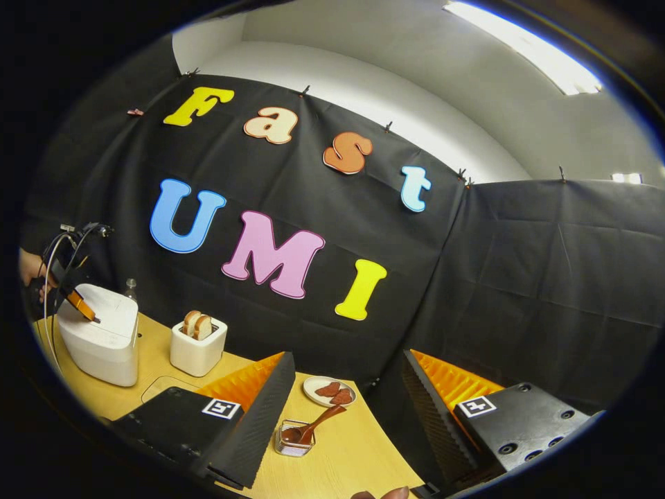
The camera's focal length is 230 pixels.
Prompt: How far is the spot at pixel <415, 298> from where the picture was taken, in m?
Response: 1.069 m

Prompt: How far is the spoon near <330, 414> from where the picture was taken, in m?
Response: 0.372 m

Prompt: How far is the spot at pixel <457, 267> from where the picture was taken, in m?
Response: 1.009 m

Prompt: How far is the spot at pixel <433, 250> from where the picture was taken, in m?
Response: 1.120 m

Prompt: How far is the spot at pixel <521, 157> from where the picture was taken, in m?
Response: 1.720 m

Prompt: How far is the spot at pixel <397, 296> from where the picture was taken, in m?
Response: 1.036 m

